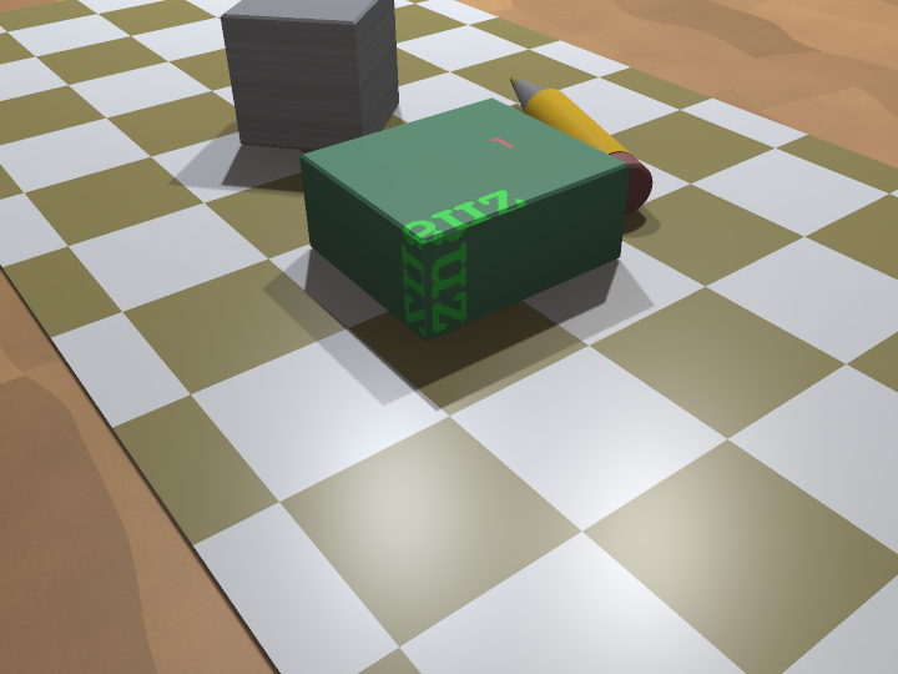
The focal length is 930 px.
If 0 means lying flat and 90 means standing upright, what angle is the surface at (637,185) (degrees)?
90
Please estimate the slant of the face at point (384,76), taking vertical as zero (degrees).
0
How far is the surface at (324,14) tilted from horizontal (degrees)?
1
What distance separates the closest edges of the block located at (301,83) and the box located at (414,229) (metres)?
0.04
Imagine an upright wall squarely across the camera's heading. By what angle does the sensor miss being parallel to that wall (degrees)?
36
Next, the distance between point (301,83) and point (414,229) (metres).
0.12
